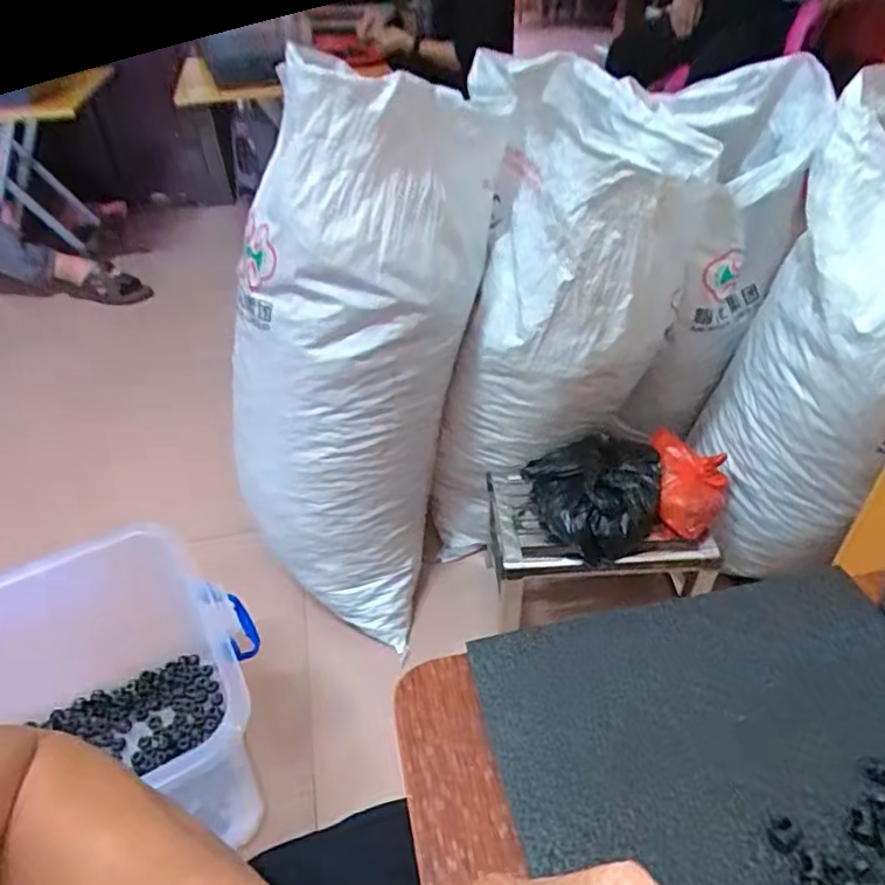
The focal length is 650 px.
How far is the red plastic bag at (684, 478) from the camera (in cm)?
91.1
